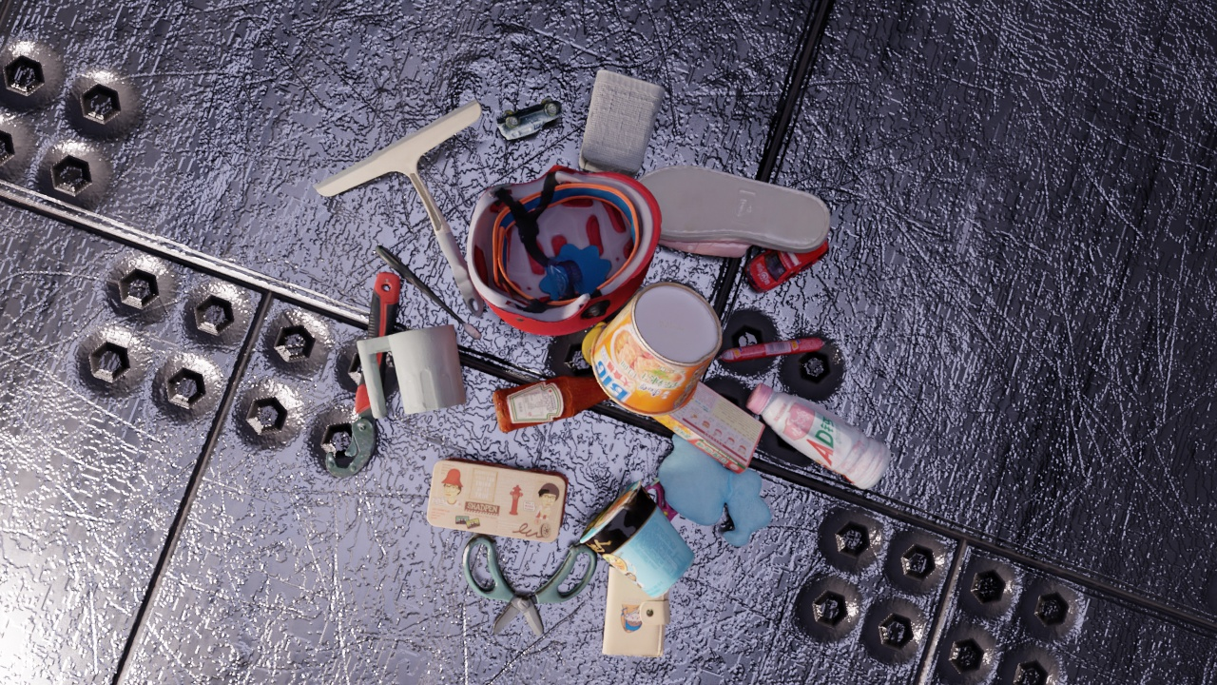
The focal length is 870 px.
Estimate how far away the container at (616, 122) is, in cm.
114.5
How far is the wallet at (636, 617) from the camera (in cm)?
115.2
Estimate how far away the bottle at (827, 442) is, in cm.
116.7
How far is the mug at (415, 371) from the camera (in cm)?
110.8
